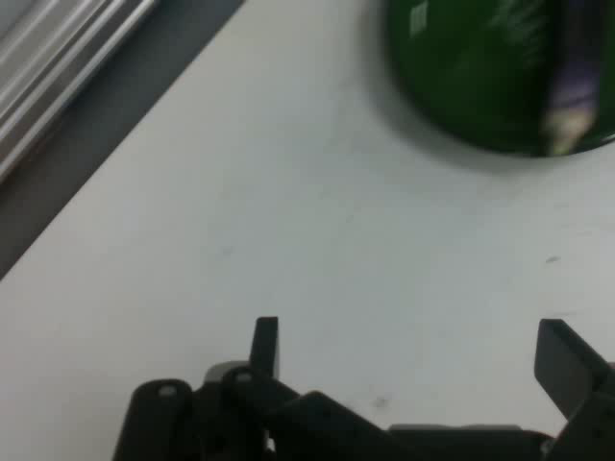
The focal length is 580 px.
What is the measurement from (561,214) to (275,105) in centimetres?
21.4

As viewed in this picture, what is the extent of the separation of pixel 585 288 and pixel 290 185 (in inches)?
8.22

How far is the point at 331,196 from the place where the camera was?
0.412 m

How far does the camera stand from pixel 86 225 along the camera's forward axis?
0.427 meters

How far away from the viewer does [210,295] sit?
40.8 cm

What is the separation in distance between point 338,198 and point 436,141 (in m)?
0.080

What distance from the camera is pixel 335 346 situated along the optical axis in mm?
392

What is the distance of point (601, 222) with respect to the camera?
0.390 metres

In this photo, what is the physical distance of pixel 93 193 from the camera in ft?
1.413

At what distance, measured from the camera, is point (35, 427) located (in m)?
0.403

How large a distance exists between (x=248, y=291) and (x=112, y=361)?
10.6cm

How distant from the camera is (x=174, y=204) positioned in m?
0.423

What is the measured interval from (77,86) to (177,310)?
18.1 cm

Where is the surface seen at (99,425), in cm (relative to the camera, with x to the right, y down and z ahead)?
(-14.2, 13.4, 39.9)

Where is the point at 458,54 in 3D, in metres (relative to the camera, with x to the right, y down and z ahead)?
(0.106, -0.124, 0.413)

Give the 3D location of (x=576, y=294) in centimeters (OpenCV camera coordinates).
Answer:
(17.5, 4.2, 38.3)

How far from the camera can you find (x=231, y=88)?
1.426 ft

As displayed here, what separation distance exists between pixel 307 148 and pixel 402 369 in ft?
0.551
